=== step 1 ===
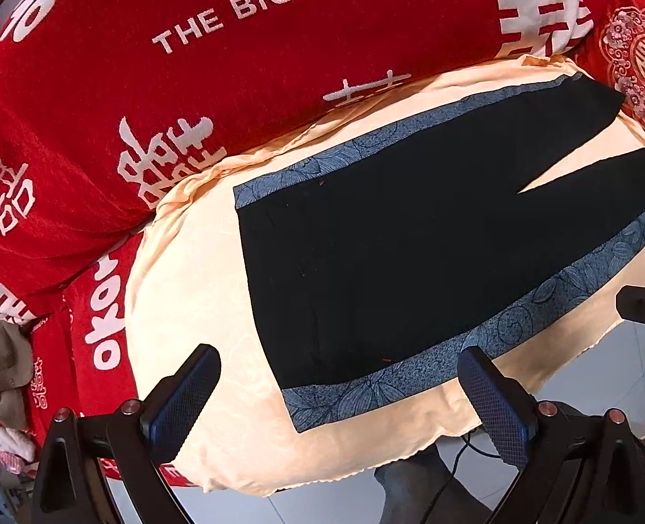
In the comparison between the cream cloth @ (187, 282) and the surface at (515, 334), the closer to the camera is the surface at (515, 334).
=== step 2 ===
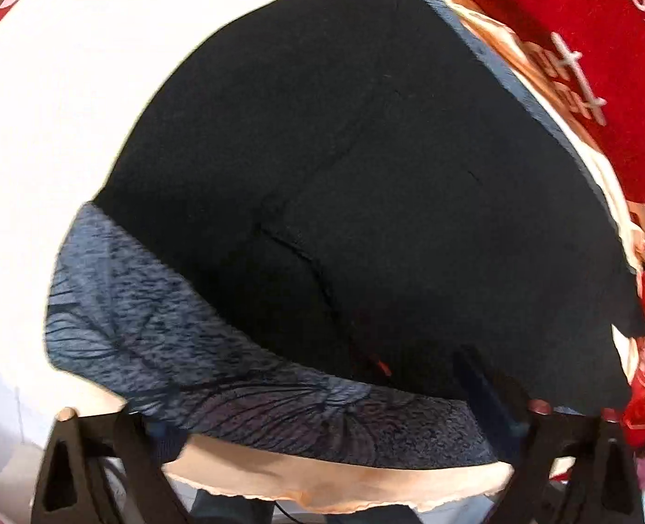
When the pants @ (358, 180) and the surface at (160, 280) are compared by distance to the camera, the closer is the surface at (160, 280).
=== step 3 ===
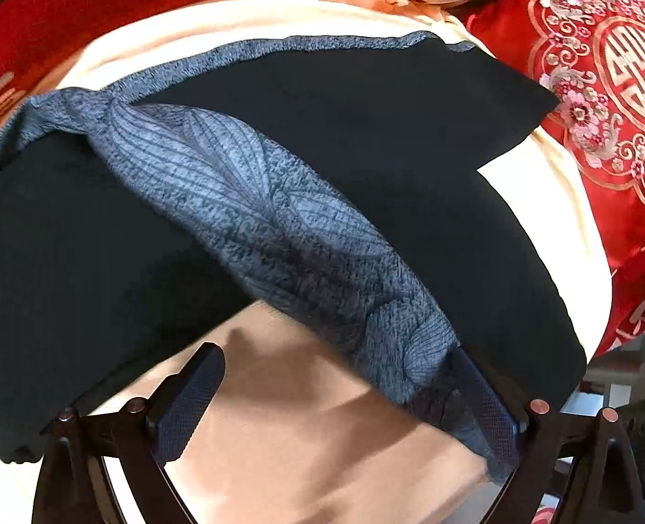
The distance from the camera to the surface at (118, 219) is 120 mm.
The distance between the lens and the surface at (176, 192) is 119 mm.
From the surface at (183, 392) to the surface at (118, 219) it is 100 mm.
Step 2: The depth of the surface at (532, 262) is 165 mm.
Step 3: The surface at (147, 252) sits 122 mm from the camera.
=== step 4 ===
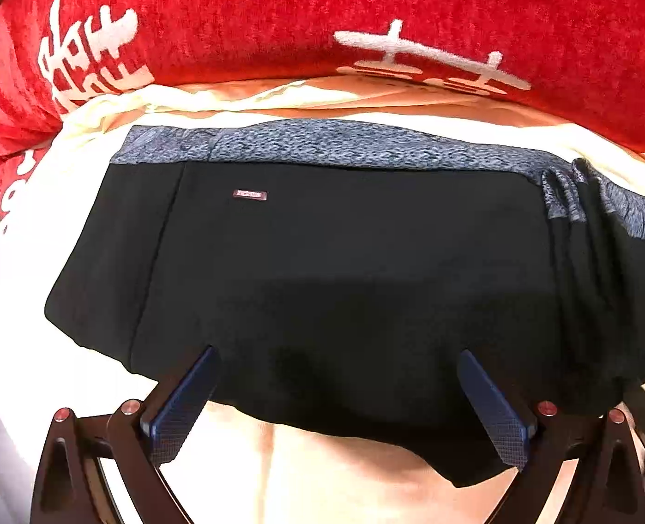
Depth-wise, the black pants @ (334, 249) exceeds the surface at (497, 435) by 122 mm.
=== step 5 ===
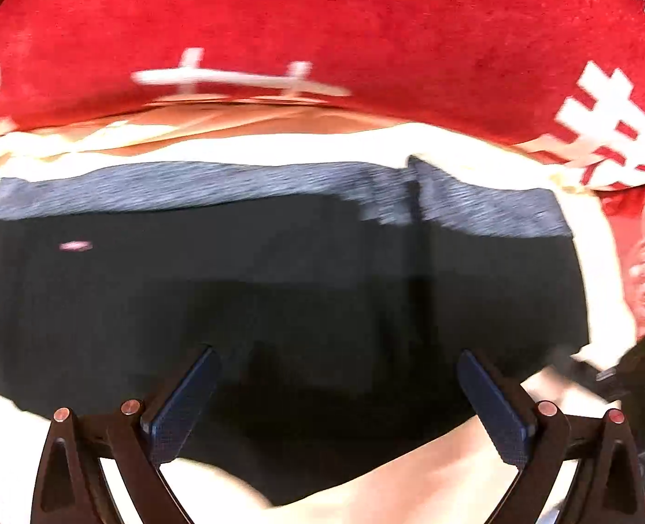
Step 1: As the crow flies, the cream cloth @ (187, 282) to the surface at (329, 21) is 447 mm.
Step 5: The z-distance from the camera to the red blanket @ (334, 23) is 125 mm.
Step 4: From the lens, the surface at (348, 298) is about 178 mm away.
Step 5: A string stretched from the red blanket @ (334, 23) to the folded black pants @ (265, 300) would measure 175 mm.
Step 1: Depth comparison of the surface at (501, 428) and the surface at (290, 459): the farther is the surface at (290, 459).
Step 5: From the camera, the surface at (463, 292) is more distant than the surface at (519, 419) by 133 mm.
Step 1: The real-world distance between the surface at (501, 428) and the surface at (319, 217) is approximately 348 mm.
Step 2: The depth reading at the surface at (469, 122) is 155 mm.
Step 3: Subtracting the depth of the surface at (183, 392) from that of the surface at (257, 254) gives 51 mm.
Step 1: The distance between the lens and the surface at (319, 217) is 390 mm.
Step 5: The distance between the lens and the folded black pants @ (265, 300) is 169 mm.
